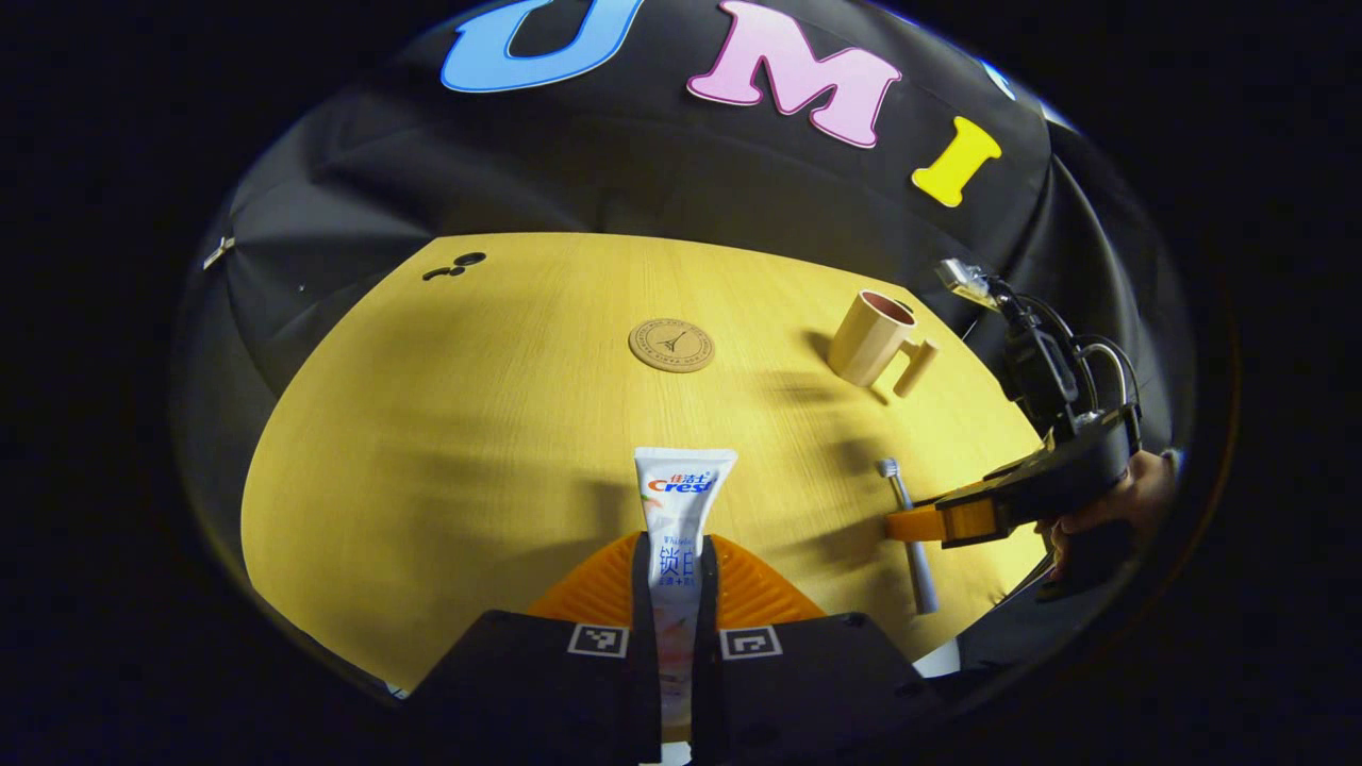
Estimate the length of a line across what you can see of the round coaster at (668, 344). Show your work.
Real span ≈ 8.3 cm
Edges: (629, 345), (712, 345)
Apparent span = 712 - 629 = 83 px
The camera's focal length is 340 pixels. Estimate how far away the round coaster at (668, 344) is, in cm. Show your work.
Depth = focal length * real span / apparent span = 340 * 8.3 / 83 = 34.0 cm
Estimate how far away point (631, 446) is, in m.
0.231
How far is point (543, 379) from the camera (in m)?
0.262
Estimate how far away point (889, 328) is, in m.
0.275
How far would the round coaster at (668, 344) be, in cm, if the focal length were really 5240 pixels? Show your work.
Depth = focal length * real span / apparent span = 5240 * 8.3 / 83 = 524.0 cm
